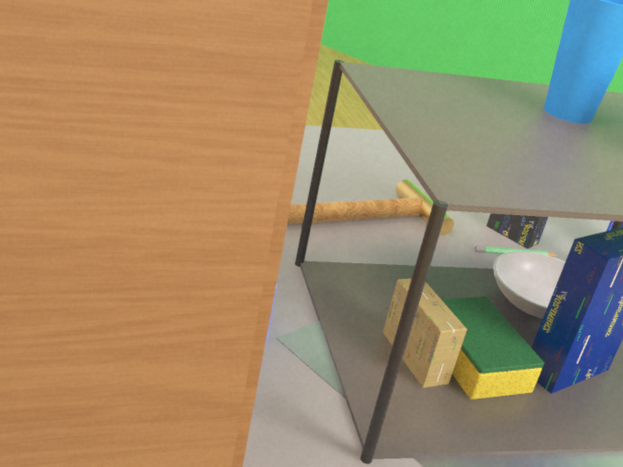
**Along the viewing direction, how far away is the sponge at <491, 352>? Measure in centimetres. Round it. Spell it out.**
seventy-three centimetres

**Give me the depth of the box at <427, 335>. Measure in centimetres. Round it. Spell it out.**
seventy-two centimetres

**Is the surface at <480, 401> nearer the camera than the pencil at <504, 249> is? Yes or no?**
yes

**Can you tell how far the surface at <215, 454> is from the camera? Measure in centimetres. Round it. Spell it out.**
forty-seven centimetres

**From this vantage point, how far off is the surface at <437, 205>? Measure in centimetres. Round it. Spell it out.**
fifty-two centimetres

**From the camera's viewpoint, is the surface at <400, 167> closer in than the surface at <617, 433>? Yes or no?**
no

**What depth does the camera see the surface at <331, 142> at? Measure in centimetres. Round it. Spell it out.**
one hundred twenty-three centimetres

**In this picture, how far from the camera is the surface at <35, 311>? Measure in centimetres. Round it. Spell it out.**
thirty-eight centimetres

